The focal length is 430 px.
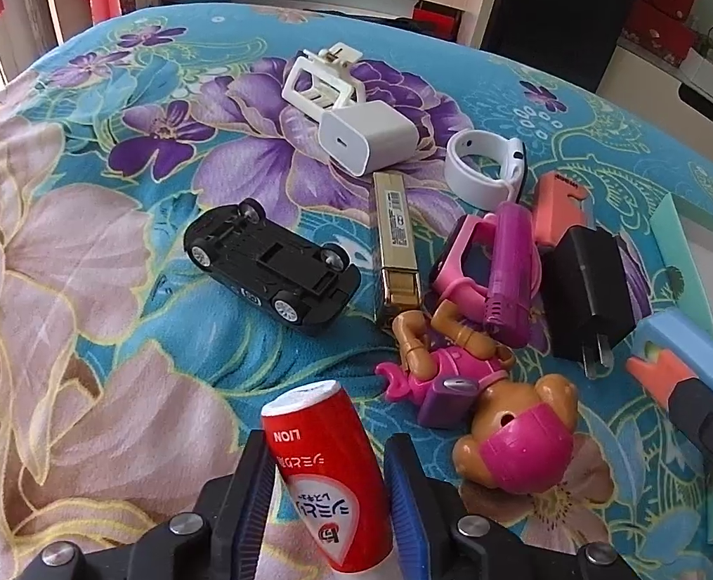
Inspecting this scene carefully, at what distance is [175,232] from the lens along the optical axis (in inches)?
7.50

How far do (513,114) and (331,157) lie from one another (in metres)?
0.164

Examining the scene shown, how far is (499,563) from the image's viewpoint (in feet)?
0.200

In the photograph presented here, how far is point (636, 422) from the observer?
0.169 meters

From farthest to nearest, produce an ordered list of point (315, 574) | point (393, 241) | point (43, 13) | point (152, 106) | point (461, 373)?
point (43, 13), point (152, 106), point (393, 241), point (461, 373), point (315, 574)

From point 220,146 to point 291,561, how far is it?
0.706 ft

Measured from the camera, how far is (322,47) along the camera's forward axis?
1.096 ft

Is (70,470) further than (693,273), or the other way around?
(693,273)

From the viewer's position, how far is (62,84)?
0.261 metres

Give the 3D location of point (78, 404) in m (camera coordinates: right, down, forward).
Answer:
(-0.106, 0.042, 0.136)

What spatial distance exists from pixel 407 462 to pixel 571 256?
0.135m

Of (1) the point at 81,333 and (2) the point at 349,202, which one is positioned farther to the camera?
(2) the point at 349,202

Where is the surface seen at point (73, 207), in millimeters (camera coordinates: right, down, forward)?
(-149, -48, 191)

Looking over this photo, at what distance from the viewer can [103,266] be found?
174 mm

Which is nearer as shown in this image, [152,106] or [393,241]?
[393,241]

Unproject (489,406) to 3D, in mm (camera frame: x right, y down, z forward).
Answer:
(46, 39, 140)

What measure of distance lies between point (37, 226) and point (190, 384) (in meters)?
0.132

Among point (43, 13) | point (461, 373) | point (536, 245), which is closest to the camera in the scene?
point (461, 373)

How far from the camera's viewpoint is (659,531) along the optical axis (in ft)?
0.447

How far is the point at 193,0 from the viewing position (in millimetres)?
1174

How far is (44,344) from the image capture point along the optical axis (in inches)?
5.80

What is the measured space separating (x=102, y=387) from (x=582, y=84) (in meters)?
1.401

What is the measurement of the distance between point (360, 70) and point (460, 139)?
0.121 meters
